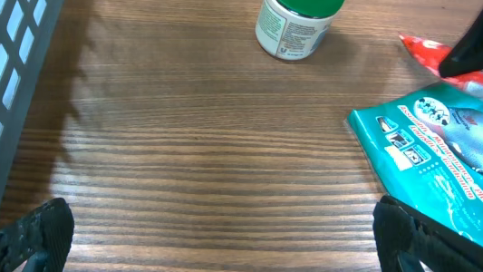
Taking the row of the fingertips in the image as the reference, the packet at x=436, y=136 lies above it.
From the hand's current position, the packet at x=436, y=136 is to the right.
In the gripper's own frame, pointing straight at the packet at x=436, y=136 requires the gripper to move down.
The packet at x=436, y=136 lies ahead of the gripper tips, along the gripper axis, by 14.7 centimetres.
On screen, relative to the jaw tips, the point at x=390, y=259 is lower.
